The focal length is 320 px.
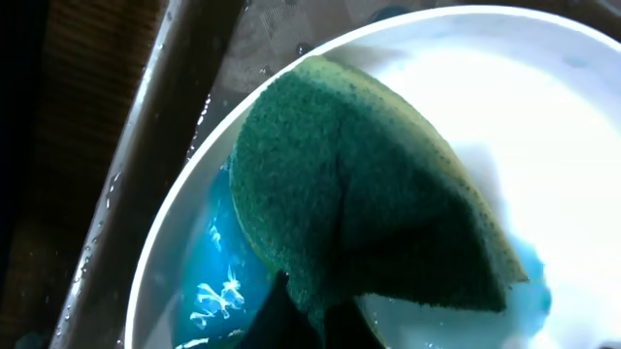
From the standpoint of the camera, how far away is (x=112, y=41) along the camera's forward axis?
8.5 cm

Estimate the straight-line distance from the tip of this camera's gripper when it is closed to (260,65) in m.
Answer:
0.067

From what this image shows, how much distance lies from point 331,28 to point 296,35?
0.035 feet

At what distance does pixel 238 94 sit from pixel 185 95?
15mm

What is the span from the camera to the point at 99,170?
0.296ft

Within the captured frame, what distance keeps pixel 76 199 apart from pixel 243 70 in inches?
2.40

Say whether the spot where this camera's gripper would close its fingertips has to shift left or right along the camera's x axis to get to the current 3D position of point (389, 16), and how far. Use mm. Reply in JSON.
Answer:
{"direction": "right", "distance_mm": 24}

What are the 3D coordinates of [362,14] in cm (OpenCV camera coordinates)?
(1.5, -4.8, 9.3)

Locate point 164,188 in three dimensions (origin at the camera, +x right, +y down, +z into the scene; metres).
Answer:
(-0.043, 0.004, 0.092)

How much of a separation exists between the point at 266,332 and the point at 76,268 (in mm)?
69

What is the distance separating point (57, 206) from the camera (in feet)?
0.293

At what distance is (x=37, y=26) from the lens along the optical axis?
81 millimetres

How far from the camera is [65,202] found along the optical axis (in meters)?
0.090

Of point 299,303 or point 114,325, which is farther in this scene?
point 114,325

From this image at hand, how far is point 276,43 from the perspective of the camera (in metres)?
0.091

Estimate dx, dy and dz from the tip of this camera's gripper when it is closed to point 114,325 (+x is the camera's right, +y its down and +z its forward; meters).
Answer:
(-0.060, 0.013, 0.001)

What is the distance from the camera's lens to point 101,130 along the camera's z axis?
88 mm

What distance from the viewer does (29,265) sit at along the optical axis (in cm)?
9.1

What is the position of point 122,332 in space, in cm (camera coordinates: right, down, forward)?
(-5.9, 4.9, 9.7)

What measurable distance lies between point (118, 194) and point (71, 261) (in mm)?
27

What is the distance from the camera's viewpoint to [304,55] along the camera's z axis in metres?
0.084

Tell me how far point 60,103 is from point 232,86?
1.83 inches
